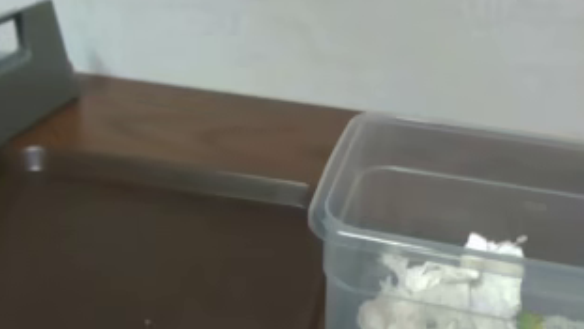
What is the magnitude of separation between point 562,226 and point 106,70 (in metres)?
0.514

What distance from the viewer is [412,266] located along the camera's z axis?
0.823 feet

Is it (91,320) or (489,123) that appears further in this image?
(489,123)

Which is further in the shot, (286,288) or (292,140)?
(292,140)

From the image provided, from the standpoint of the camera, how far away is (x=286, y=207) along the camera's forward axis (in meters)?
0.454

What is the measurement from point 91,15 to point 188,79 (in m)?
0.122

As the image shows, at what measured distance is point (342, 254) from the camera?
0.253 metres

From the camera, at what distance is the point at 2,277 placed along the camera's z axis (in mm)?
377

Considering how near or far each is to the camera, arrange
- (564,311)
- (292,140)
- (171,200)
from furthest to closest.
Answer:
(292,140), (171,200), (564,311)

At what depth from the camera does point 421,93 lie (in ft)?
1.964

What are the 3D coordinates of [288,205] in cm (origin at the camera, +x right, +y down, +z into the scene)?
(-0.2, 3.1, 45.6)

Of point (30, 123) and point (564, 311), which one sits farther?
point (30, 123)

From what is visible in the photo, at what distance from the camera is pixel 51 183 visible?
18.82 inches

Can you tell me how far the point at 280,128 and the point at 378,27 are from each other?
13.4 centimetres

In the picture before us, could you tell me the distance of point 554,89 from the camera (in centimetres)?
56.0

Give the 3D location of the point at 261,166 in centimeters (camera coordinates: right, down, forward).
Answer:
(-2.4, 0.2, 51.6)

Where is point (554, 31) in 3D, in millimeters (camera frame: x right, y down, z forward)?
(237, -120, 538)

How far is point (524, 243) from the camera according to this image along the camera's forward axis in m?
0.371

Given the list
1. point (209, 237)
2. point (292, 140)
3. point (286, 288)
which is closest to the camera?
point (286, 288)

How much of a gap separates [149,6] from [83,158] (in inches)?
8.48

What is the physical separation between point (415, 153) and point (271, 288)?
0.120 meters

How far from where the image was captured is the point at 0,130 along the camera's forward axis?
0.538 metres

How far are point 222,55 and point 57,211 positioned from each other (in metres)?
0.264
